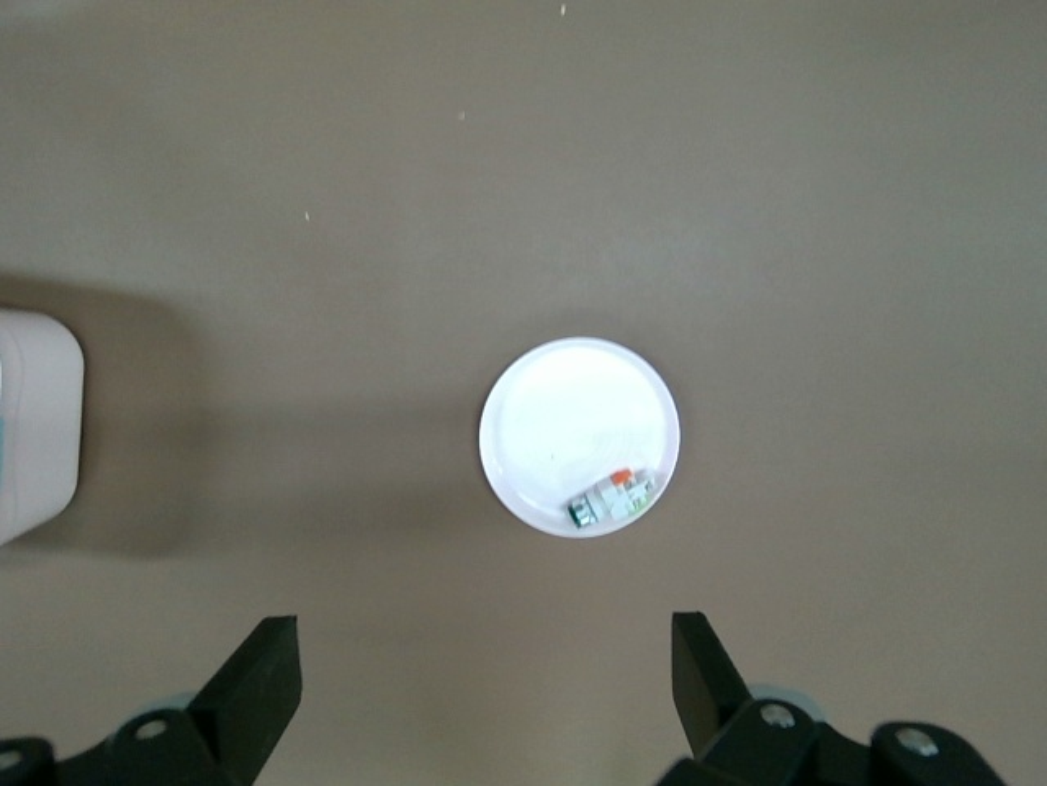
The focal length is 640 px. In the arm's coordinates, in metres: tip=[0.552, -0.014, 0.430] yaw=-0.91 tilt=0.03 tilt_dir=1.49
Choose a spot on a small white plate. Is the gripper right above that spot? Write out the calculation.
Small white plate: at (579, 410)
Going straight down, the gripper lands at: (520, 414)
Gap right in the picture ≈ 0.055 m
Gap up in the picture ≈ 0.003 m
Picture right, in the arm's axes = (cos(yaw), sin(yaw)) = (cos(-0.91), sin(-0.91)) = (0.614, -0.790)
Picture up, in the arm's axes = (-sin(yaw), cos(yaw)) = (0.790, 0.614)
Move = gap right × picture right + gap up × picture up = 0.055 × (0.614, -0.790) + 0.003 × (0.790, 0.614) = (0.036, -0.042) m
New position = tip + move = (0.552, -0.014) + (0.036, -0.042) = (0.588, -0.056) m
Distance to move = √(0.036² + (-0.042)²) = 0.055 m
Lined up (within 0.02 m)? 0.055 ≥ 0.02, so no
